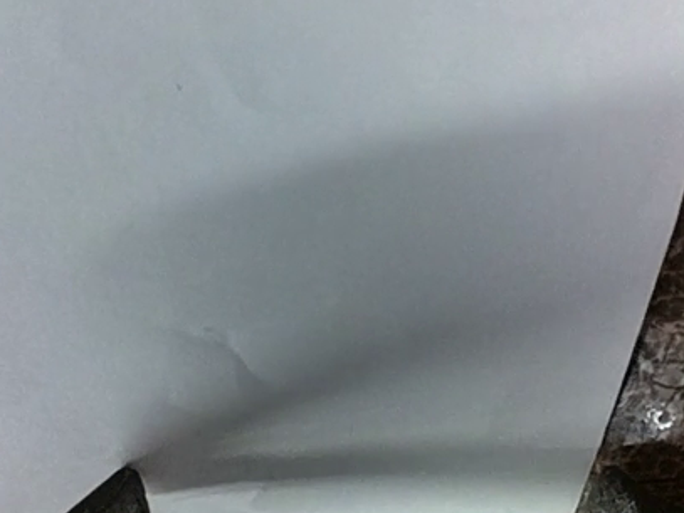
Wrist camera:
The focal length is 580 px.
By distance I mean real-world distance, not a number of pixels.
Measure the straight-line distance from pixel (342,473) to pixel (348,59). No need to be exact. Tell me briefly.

81 mm or so.

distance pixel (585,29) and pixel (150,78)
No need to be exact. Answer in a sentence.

It comes to 75 mm.

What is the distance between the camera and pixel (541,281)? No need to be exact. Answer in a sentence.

That's 93 mm.

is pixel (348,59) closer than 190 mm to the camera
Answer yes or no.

Yes

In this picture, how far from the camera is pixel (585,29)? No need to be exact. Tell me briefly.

Looks like 80 mm.

